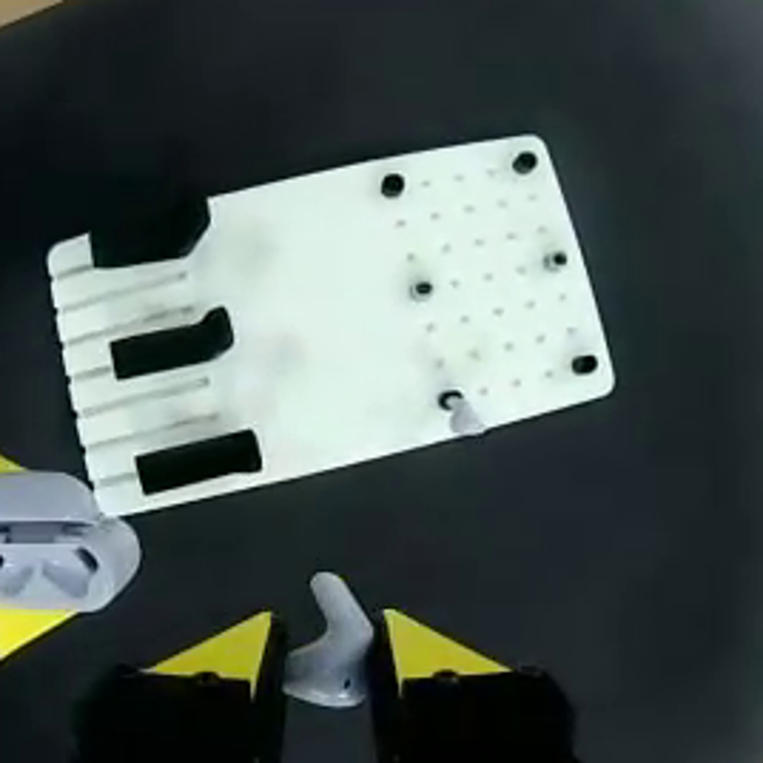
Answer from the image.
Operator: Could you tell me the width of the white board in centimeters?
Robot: 15.8
